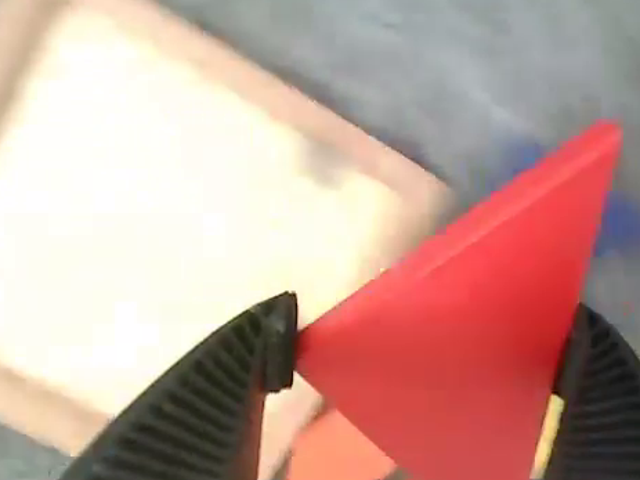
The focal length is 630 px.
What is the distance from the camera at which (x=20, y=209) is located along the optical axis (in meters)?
0.182

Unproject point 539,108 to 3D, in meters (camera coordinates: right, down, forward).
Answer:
(0.065, -0.039, 0.182)

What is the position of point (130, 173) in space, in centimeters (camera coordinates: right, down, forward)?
(-5.4, -1.9, 18.1)

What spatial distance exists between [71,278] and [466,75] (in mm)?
129

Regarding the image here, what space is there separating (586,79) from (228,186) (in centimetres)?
11.0

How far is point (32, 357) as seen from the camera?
0.624 ft

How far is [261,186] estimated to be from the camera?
0.182m

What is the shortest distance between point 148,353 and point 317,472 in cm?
6.2

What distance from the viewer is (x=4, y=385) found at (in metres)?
0.189

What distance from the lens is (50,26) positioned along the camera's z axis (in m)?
0.171

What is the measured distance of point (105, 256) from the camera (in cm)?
18.5

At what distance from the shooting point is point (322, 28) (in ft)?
0.575

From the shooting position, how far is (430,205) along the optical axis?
7.08 inches

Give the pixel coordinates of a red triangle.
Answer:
(469, 324)
